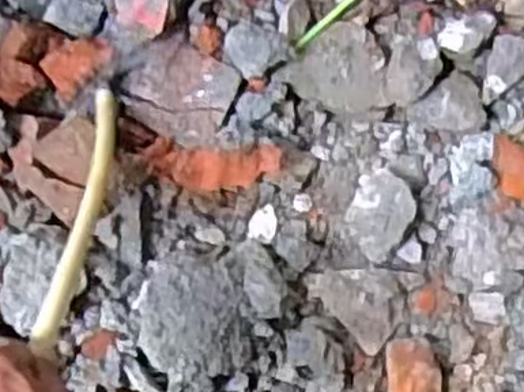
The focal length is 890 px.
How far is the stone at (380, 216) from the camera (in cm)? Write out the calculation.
Endpoints: (400, 177), (362, 255)
Physical size ≈ 8.2 cm
Size in pixels = √((400 − 362)² + (255 − 177)²) = 87 px
Distance from the camera = focal length × physical size / size in pixels = 890 × 8.2 / 87 = 83.9 cm
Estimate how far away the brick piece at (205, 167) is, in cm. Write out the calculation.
Endpoints: (145, 162), (282, 166)
Physical size ≈ 12.6 cm
Size in pixels = √((282 − 145)² + (166 − 162)²) = 137 px
Distance from the camera = focal length × physical size / size in pixels = 890 × 12.6 / 137 = 81.9 cm
